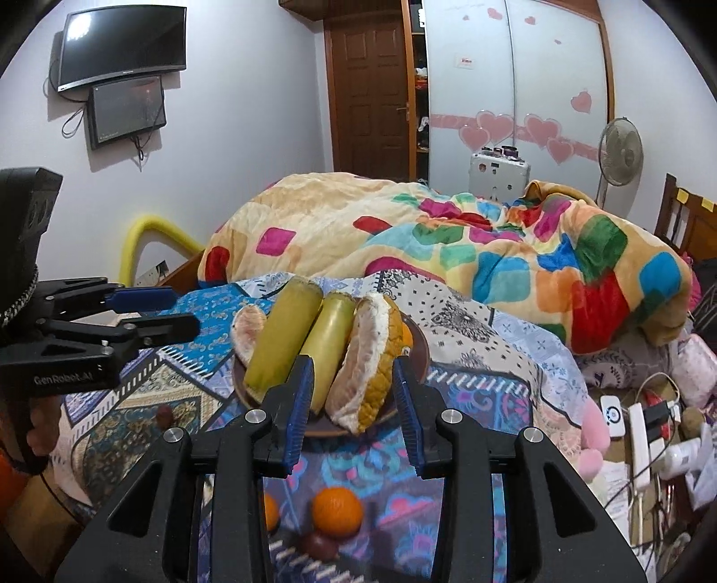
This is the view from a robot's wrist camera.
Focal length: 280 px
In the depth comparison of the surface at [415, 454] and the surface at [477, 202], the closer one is the surface at [415, 454].
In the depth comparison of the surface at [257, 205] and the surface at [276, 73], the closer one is the surface at [257, 205].
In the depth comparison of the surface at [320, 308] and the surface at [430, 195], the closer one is the surface at [320, 308].
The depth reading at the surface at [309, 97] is 208.1 cm.
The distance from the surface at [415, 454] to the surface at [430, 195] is 99.4 cm.
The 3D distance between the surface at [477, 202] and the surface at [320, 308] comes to 88.9 cm.
